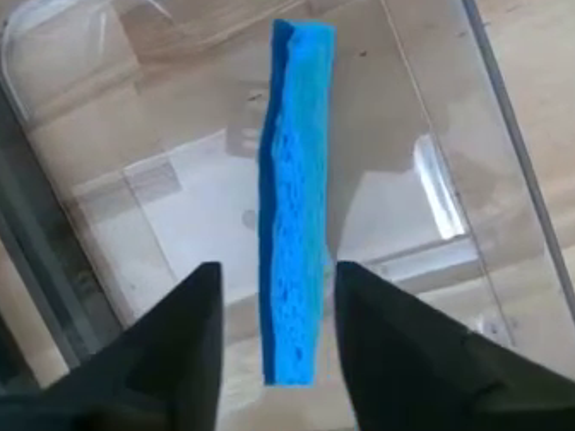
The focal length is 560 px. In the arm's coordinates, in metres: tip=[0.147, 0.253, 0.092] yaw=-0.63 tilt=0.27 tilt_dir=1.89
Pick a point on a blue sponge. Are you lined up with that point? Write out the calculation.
Blue sponge: pixel (293, 132)
Where the gripper would land: (304, 236)
Error right in the image ~ -0.003 m
Error up in the image ~ 0.028 m
Image right, in the arm's axes = (cos(yaw), sin(yaw)) = (cos(-0.63), sin(-0.63)) = (0.808, -0.589)
Image up, in the arm's axes = (-sin(yaw), cos(yaw)) = (0.589, 0.808)
Move = error right * image right + error up * image up = -0.003 * (0.808, -0.589) + 0.028 * (0.589, 0.808) = (0.014, 0.024) m
Goal = tip + move = (0.147, 0.253) + (0.014, 0.024) = (0.161, 0.277) m
Distance to move = sqrt(0.014**2 + 0.024**2) = 0.028 m
Lined up (within 0.02 m)? 0.028 >= 0.02, so no
